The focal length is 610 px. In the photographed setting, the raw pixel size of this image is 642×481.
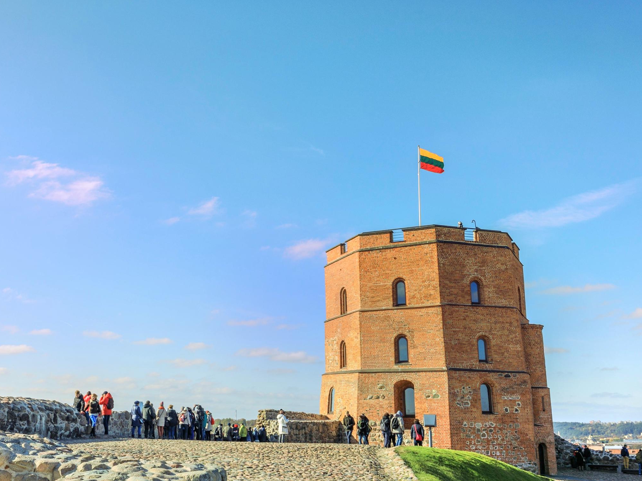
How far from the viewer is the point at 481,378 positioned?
30812 millimetres

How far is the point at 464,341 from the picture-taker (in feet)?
102

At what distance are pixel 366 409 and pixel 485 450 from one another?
611 cm

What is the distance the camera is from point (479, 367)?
101 ft

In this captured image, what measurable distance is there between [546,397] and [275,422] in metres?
18.1

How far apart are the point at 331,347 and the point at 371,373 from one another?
13.1 feet

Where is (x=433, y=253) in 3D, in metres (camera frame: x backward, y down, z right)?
(-31.97, 0.75, 5.86)

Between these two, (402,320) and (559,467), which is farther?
(559,467)

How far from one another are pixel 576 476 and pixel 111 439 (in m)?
26.4

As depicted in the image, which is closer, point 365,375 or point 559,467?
point 365,375

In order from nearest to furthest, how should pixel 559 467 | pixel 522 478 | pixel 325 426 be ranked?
pixel 522 478 → pixel 325 426 → pixel 559 467

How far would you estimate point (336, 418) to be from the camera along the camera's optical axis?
31686mm

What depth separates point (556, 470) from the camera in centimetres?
3343

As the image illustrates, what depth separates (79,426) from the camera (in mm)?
21351

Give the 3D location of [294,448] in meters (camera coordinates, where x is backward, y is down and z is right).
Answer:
(-18.23, 6.37, -0.79)

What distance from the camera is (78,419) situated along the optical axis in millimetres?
21573

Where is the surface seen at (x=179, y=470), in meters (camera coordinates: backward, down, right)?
(-8.25, 3.23, -1.98)

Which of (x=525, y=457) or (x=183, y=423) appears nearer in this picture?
(x=183, y=423)

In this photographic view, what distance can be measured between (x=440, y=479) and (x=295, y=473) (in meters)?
3.40

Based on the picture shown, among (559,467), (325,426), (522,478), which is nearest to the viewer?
(522,478)

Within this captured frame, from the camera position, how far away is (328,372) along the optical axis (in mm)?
33914

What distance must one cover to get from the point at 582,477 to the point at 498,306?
11.4 meters

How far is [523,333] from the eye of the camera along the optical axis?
3662cm
